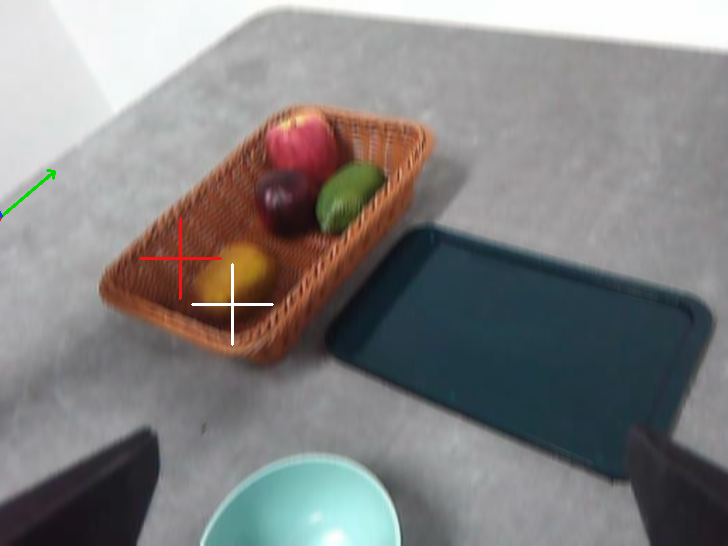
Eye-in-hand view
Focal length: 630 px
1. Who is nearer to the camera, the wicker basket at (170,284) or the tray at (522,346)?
It looks like the tray is nearer.
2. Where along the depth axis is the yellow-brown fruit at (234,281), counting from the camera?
The depth is 531 millimetres.
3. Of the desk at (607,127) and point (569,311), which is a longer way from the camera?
The more distant is the desk at (607,127).
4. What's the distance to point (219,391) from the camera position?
Maybe 521 millimetres.
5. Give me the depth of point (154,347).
It's about 571 millimetres away.
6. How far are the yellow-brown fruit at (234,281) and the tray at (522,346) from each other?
Around 238 millimetres.
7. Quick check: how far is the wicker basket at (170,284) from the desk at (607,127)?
About 456 millimetres, straight-line.
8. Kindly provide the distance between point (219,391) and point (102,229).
Close to 296 millimetres.
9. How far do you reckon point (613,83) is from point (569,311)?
Roughly 329 millimetres in a straight line.
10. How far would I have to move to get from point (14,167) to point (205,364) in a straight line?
They're about 1102 millimetres apart.
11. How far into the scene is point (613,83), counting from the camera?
Estimated at 690 millimetres.
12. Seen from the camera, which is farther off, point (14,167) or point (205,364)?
I'd go with point (14,167).
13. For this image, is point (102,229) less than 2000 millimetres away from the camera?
yep
